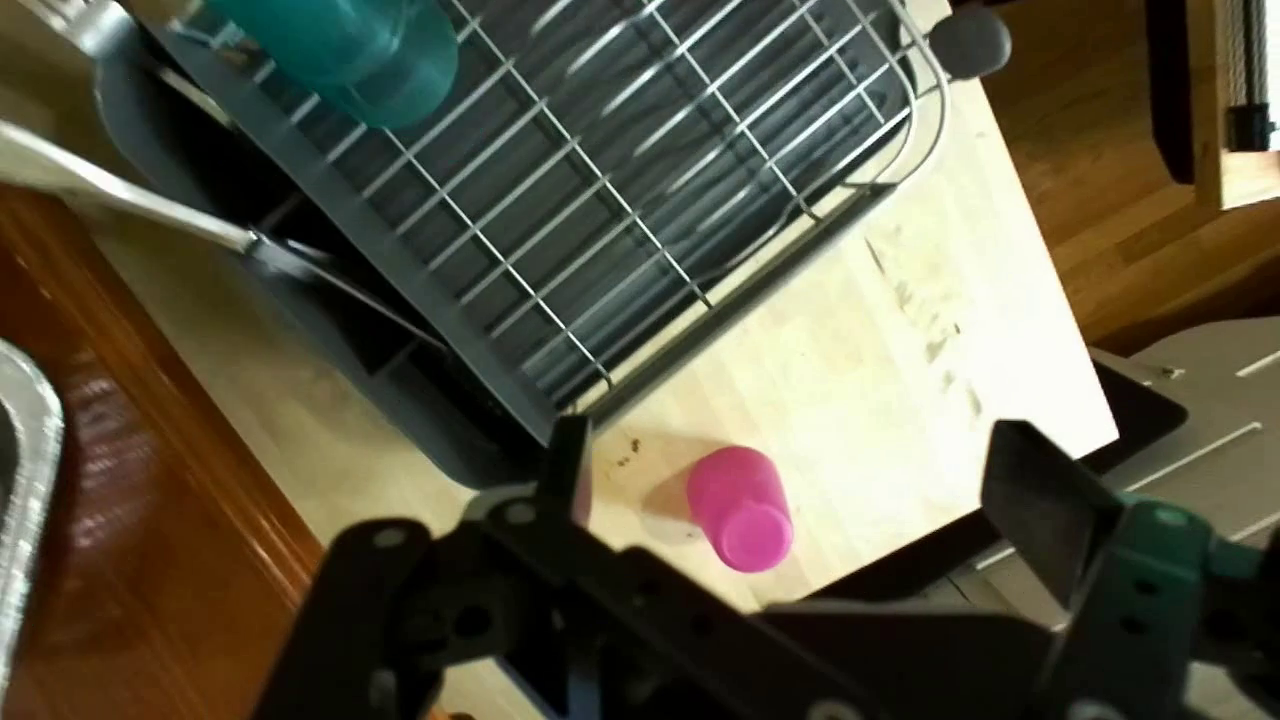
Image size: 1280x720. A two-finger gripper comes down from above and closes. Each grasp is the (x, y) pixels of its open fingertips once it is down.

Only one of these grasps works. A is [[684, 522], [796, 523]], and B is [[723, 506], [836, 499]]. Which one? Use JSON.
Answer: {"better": "A", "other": "finger_hits_object"}

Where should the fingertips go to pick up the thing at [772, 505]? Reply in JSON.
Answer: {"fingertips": [[690, 534], [796, 488]]}

